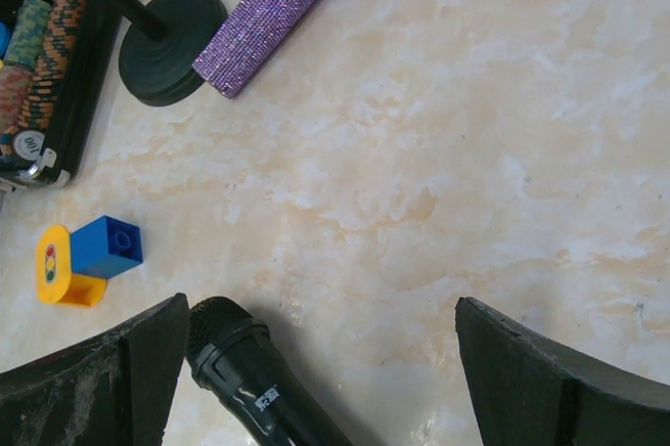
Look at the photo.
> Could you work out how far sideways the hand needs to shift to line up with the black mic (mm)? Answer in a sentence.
That's 44 mm to the left.
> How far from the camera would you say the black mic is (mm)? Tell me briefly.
Estimated at 231 mm.
